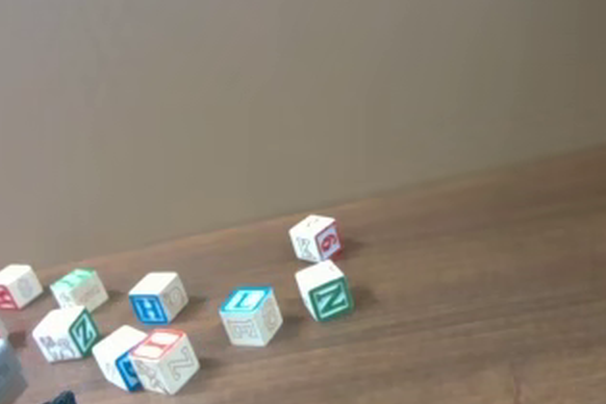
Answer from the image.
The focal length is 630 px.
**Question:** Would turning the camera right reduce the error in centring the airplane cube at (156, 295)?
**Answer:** no

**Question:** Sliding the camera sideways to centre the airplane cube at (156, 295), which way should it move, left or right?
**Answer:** left

